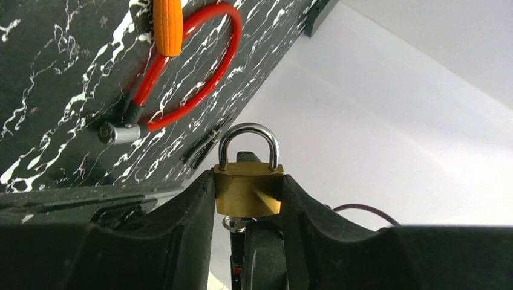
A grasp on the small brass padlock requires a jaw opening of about 1.5in.
